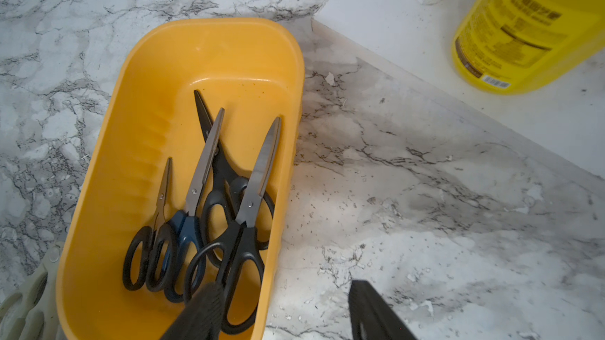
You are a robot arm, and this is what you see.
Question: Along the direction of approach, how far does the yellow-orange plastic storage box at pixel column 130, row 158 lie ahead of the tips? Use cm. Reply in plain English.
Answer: Looking down the gripper's axis, the fingertips are behind the yellow-orange plastic storage box at pixel column 130, row 158 by 13.0 centimetres.

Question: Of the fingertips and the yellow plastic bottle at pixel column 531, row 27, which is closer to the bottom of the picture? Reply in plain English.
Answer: The fingertips are closer to the bottom edge than the yellow plastic bottle at pixel column 531, row 27.

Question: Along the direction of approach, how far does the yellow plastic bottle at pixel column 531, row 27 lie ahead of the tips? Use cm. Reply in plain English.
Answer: Looking down the gripper's axis, the fingertips are behind the yellow plastic bottle at pixel column 531, row 27 by 7.9 centimetres.

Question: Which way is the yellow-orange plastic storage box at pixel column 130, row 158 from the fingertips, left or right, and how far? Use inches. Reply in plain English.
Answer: With respect to the gripper tips, the lateral displacement of the yellow-orange plastic storage box at pixel column 130, row 158 is 5.4 inches to the left.

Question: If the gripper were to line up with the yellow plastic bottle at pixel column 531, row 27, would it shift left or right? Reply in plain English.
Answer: Compared with the jaws, the yellow plastic bottle at pixel column 531, row 27 is off to the right.

